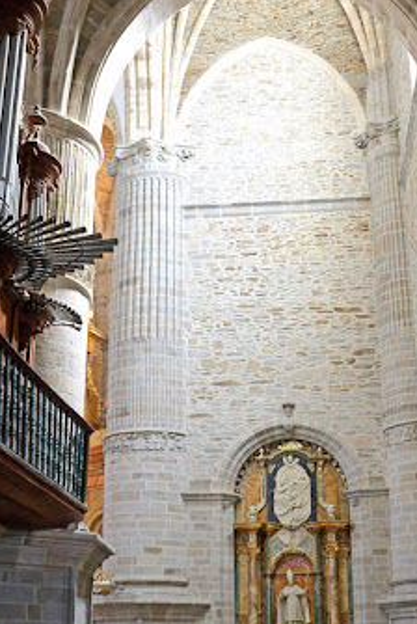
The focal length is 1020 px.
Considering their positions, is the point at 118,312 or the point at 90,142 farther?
the point at 118,312

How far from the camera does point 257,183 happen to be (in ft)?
70.6

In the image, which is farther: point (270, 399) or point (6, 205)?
point (270, 399)

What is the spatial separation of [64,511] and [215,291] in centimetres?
1185

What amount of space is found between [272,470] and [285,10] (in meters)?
9.62

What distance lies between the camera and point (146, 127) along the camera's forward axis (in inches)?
815

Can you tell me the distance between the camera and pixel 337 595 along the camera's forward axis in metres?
18.5

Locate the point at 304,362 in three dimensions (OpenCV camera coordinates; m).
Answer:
(1.90, 0.99, 20.16)

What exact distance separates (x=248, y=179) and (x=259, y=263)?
74.2 inches

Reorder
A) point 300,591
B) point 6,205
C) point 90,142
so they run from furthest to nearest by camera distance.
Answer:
point 300,591 > point 90,142 > point 6,205

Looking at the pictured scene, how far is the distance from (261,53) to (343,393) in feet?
25.9

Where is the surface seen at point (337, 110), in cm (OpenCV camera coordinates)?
(281, -436, 2198)

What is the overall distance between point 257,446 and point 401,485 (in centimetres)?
297

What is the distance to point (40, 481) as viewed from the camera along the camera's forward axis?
8.25 meters

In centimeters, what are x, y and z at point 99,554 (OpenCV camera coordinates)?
(-114, 252, 1064)

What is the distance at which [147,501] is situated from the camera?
1853 cm

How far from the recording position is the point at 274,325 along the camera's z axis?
20.5 m

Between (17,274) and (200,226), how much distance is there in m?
11.9

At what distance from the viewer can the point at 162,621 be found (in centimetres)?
1785

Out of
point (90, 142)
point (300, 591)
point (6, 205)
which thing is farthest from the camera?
point (300, 591)

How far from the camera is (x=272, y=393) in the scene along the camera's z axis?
20021 mm

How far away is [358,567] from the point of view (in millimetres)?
18562

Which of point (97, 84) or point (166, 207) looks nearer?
point (97, 84)
